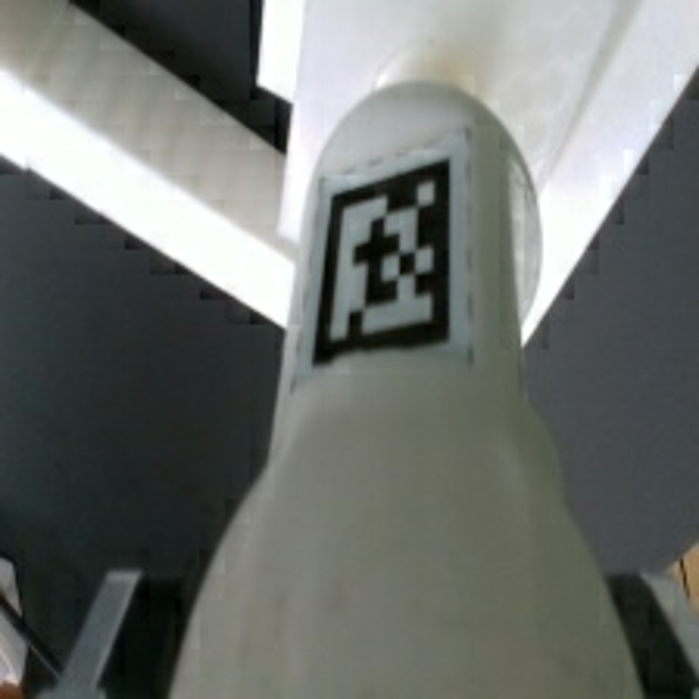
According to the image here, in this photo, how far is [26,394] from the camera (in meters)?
0.275

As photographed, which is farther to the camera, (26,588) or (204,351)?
(26,588)

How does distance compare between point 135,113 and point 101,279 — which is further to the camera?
point 101,279

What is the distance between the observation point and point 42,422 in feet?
0.938

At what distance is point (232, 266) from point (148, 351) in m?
0.098

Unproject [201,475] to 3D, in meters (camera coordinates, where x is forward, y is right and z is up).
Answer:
(0.294, -0.091, -0.044)

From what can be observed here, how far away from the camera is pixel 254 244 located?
170 millimetres

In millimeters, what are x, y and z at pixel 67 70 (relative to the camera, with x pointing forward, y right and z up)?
(158, -92, 49)

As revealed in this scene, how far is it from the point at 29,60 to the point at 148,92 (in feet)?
0.113

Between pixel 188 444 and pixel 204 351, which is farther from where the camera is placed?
pixel 188 444

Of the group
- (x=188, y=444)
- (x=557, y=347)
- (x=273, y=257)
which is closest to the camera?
(x=273, y=257)

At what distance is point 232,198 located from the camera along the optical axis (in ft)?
0.558

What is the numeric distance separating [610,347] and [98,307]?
23.7 centimetres

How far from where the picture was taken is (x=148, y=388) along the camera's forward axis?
0.861 feet

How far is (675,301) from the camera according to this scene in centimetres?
20.4

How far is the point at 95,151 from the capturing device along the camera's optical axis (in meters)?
0.158

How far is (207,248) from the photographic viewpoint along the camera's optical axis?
0.172 metres

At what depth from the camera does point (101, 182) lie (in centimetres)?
16.3

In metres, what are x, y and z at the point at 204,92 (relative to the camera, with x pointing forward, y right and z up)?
(0.182, -0.055, 0.052)

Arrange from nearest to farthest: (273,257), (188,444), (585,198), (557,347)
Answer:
1. (585,198)
2. (273,257)
3. (557,347)
4. (188,444)

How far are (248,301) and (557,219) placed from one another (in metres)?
0.107

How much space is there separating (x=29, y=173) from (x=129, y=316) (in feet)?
0.176

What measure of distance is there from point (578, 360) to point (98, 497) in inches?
11.25
